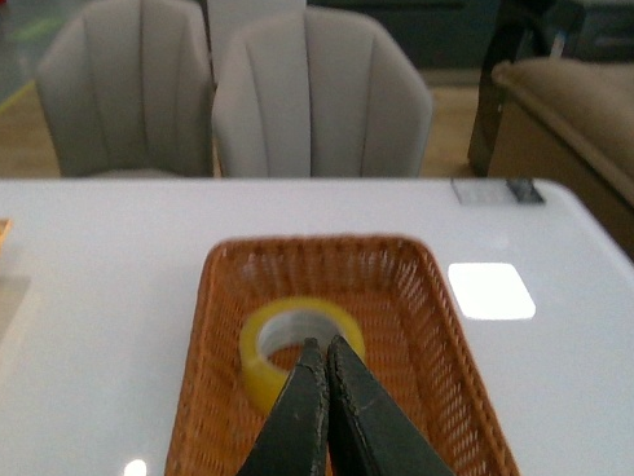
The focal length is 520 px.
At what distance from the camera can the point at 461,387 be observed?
43.7 cm

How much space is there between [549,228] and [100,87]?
1.146 metres

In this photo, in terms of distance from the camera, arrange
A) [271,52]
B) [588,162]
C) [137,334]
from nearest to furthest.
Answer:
[137,334] < [271,52] < [588,162]

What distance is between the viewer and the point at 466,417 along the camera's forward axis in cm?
41.9

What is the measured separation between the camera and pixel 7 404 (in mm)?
472

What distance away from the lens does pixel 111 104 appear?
1.360 m

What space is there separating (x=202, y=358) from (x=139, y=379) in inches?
4.26

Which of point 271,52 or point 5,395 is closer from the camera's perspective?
point 5,395

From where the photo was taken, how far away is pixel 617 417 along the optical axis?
499 mm

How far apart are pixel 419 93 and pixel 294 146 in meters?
0.294

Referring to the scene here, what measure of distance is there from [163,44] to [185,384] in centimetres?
110.3

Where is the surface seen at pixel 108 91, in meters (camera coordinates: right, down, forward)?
(-0.561, -0.395, 1.342)

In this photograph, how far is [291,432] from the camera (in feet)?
0.237

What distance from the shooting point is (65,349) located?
1.739 ft

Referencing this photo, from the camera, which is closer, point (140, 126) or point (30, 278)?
point (30, 278)

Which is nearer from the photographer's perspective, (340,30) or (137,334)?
(137,334)

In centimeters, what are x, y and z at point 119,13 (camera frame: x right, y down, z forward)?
(-50.5, -57.6, 127.9)

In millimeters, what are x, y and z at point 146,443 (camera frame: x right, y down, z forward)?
(-150, 181, 444)

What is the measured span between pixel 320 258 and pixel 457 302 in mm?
169

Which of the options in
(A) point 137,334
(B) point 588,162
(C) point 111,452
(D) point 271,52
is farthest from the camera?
(B) point 588,162

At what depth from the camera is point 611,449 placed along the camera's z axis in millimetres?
468

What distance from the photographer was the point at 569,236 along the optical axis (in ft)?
2.447

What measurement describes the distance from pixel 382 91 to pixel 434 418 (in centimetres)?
78.6
